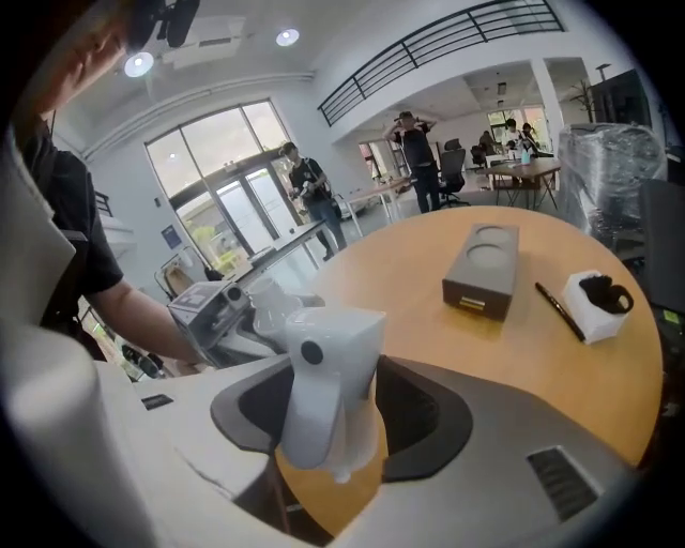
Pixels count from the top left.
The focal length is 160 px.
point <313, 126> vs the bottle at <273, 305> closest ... The bottle at <273, 305>.
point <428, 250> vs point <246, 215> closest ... Point <428, 250>.
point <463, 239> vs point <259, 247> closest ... Point <463, 239>.
